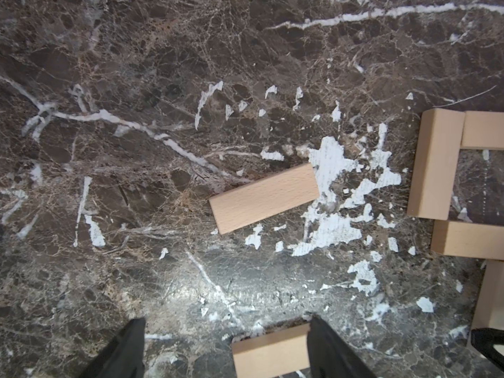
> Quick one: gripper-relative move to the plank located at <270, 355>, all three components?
Right by 3.8 cm, down by 12.0 cm, forward by 6.5 cm
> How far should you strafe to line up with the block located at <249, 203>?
Right by 1.8 cm
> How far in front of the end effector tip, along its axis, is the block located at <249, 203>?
10.9 cm
